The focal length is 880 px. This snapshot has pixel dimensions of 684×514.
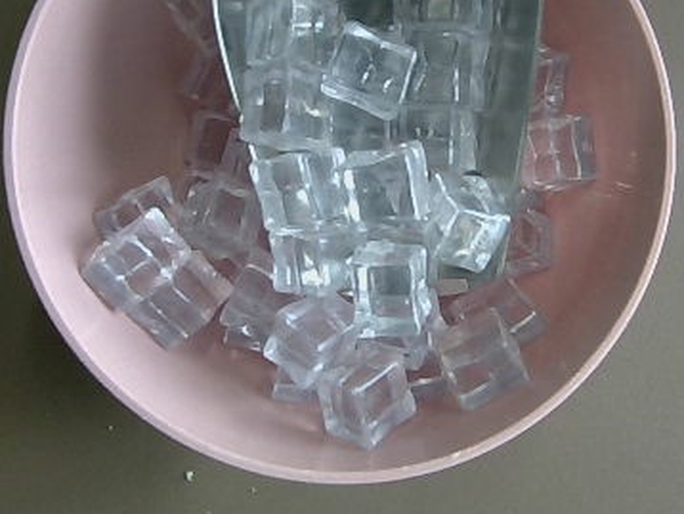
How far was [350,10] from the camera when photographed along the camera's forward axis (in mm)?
272

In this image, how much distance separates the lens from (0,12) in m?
0.35

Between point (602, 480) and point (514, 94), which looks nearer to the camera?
point (514, 94)

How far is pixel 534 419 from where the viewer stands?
263 mm

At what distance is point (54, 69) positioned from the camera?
26.9 cm

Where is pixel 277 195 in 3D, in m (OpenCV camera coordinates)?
(-0.020, -0.019, 0.272)

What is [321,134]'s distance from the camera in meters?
0.27

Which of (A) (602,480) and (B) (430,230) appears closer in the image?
(B) (430,230)

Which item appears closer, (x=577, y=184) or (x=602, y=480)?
(x=577, y=184)

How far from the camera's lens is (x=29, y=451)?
355 millimetres

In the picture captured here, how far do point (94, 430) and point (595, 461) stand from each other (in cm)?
20.0

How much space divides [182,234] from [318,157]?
0.190 feet

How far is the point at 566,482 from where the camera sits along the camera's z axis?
36.5 cm

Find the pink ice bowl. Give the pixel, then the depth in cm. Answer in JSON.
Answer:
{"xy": [44, 125], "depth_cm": 27.1}

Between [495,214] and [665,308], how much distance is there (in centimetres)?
13.9

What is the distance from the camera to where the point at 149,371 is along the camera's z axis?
28.1 cm

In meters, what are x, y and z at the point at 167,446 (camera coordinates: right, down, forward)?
(-0.068, 0.073, 0.358)

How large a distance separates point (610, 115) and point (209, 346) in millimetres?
160
